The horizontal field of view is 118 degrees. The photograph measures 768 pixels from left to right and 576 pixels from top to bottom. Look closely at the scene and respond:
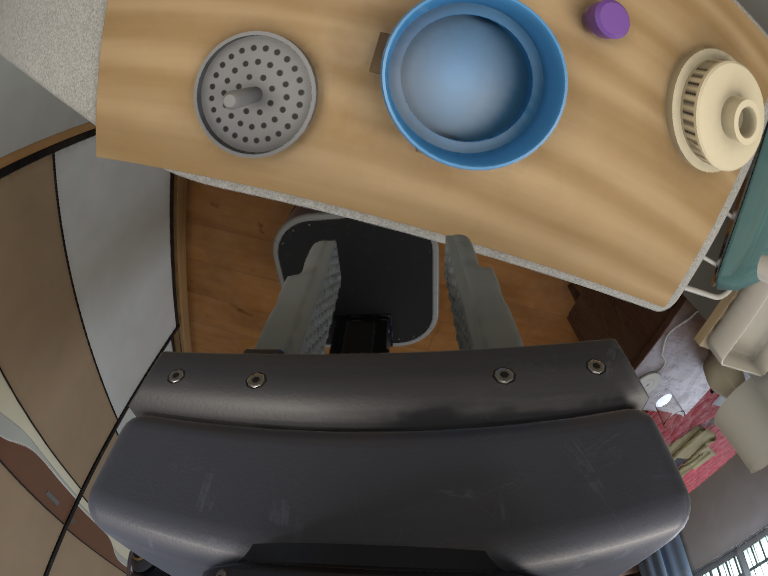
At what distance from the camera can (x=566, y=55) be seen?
0.234m

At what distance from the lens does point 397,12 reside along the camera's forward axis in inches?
8.93

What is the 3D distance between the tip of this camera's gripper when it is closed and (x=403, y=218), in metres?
0.166

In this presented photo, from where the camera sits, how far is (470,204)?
312 mm

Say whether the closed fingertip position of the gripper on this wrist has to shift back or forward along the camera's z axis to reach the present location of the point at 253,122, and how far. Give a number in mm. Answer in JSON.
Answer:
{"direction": "forward", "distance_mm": 110}

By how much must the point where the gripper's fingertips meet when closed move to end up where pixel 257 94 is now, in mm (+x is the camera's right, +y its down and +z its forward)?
(-100, -135, 86)

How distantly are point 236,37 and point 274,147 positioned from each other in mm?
99

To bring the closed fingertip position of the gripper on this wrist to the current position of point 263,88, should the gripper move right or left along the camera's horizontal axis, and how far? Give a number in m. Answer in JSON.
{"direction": "left", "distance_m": 0.099}

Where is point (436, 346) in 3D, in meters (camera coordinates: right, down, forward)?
(0.221, 0.246, 1.552)

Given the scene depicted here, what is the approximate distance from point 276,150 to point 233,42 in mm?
100

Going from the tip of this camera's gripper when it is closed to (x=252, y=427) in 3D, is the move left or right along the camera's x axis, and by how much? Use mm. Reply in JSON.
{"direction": "left", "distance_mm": 29}

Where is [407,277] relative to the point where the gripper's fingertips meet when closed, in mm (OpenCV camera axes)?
(64, -17, 913)

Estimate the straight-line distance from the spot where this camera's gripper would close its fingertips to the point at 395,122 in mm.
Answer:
96

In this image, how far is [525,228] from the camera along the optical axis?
1.054ft

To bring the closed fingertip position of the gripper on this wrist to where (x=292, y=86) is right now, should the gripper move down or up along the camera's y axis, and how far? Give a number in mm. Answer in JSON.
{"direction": "up", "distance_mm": 144}

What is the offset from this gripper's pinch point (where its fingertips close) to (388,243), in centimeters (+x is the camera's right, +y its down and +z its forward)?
(0.9, -10.8, 85.5)

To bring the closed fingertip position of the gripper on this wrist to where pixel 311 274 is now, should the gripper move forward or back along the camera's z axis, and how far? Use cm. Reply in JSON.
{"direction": "back", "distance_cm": 3.0}

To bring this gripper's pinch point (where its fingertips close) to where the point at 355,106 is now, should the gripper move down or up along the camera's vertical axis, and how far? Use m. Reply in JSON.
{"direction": "up", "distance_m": 0.129}

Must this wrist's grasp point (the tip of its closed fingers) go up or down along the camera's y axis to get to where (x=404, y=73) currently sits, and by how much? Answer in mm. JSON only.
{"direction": "up", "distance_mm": 149}

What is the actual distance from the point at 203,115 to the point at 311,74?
101mm
